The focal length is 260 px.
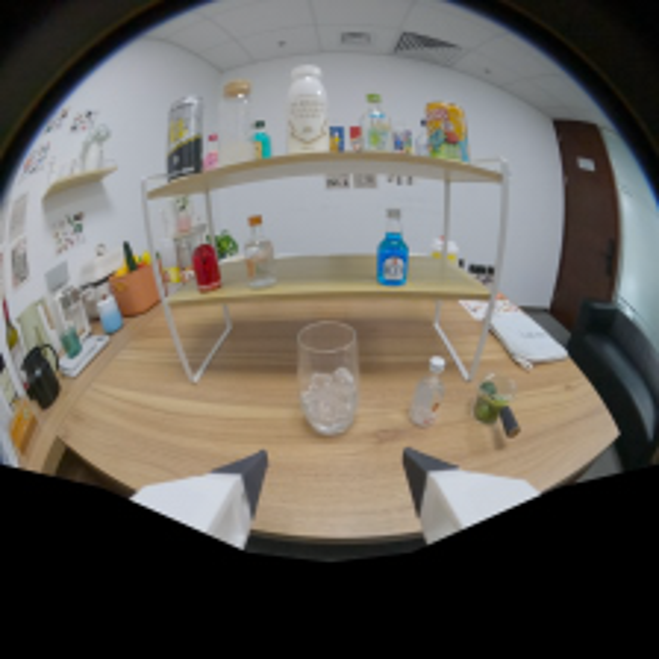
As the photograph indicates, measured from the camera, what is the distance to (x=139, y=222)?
0.97 m

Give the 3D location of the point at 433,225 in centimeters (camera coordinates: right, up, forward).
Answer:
(87.9, 89.8, 191.2)

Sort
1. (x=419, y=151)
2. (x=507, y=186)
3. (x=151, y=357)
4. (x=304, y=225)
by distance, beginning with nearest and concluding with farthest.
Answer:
(x=507, y=186) < (x=419, y=151) < (x=151, y=357) < (x=304, y=225)

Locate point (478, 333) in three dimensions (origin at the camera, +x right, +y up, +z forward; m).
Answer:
(0.335, -0.006, 0.513)

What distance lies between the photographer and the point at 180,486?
0.247 ft

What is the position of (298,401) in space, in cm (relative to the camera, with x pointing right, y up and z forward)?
(-4.6, -10.4, 36.9)

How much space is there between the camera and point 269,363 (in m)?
0.46

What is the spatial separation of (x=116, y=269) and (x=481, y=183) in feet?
8.44

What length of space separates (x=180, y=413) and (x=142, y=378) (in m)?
0.16

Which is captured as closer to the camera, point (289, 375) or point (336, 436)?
point (336, 436)

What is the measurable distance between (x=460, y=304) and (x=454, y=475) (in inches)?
26.01

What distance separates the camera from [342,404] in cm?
27.7

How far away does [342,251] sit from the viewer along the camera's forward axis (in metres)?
2.07

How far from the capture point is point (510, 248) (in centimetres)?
193.8

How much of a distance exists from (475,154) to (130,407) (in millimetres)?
2625

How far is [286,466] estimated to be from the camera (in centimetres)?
27.2

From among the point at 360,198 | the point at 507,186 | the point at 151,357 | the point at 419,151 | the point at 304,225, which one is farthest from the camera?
the point at 304,225

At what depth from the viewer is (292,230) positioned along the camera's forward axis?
199.3 cm

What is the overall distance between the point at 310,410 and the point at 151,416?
10.80 inches

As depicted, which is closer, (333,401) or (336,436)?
(333,401)

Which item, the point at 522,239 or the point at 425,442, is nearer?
the point at 425,442

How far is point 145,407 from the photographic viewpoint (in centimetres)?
34.2

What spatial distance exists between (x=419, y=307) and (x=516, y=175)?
2289 mm
